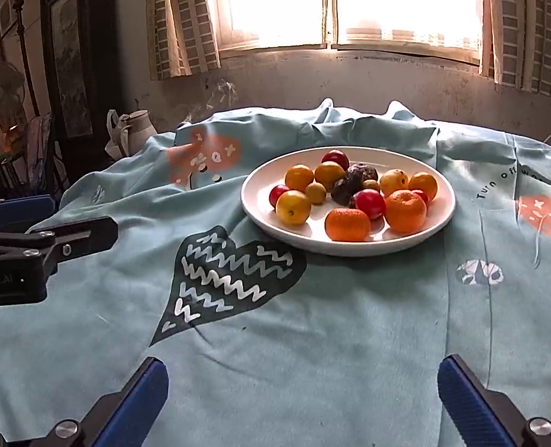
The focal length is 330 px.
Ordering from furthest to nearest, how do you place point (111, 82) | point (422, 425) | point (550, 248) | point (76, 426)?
point (111, 82), point (550, 248), point (422, 425), point (76, 426)

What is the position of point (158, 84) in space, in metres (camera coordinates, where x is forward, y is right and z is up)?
(1.473, -0.594, 0.714)

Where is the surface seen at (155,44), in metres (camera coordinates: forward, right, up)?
(1.132, -0.499, 0.747)

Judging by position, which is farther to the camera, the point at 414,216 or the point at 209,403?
the point at 414,216

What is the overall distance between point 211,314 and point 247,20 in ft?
4.304

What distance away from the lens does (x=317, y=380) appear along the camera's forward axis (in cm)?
21.1

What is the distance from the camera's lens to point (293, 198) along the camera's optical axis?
348 mm

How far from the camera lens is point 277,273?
0.302m

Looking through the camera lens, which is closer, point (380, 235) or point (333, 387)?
point (333, 387)

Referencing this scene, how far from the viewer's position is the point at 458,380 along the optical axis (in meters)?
0.082

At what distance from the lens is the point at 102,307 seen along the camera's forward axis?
11.85 inches

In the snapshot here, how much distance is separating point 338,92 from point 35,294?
4.041 feet

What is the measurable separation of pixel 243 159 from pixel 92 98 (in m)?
1.374

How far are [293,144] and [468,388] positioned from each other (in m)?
0.500

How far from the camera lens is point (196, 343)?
0.831 ft

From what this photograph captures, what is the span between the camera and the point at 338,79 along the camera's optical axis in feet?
3.720

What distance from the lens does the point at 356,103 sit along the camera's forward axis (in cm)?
115.4

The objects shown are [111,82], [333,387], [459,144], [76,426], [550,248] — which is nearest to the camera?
[76,426]

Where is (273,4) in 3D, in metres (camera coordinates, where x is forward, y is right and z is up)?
(1.087, -0.028, 0.879)

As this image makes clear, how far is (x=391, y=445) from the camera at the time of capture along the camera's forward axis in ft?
0.506

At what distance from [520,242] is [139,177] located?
532 millimetres

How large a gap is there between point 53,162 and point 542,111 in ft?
8.128
